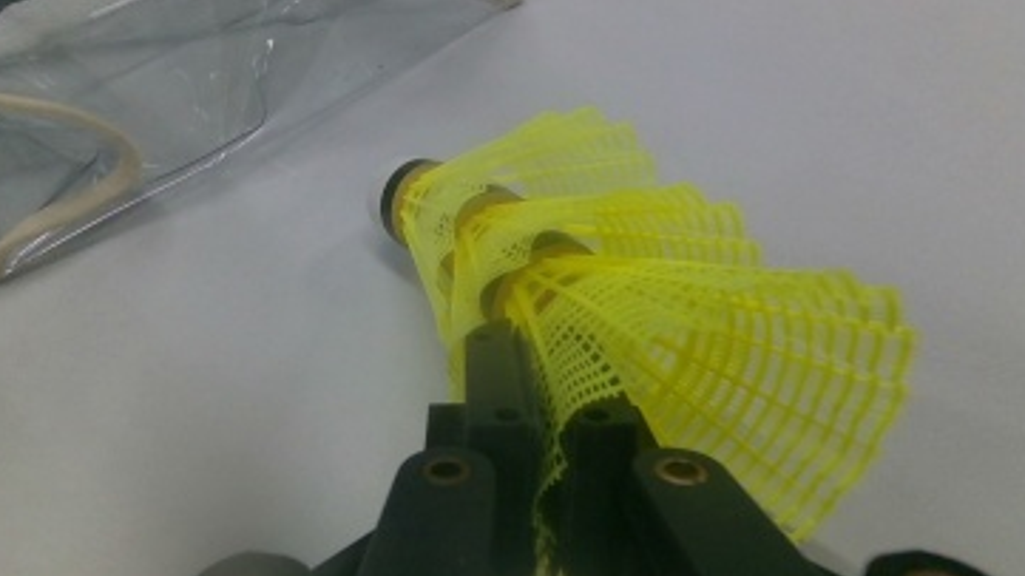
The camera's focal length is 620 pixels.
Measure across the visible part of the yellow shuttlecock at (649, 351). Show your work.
Actual size: about 12.9 cm
Endpoints: (390, 193), (855, 477)
Apparent size = sqrt((855 - 390)^2 + (477 - 193)^2) = 545 px
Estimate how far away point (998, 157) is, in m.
0.173
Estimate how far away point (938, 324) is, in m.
0.146
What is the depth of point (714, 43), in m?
0.231
